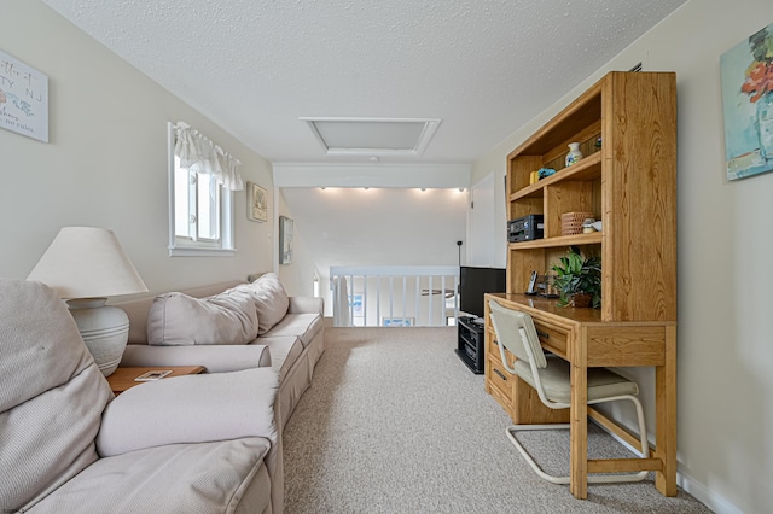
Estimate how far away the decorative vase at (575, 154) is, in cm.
179.6
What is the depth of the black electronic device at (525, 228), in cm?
217.4
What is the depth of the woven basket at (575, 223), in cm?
179.2
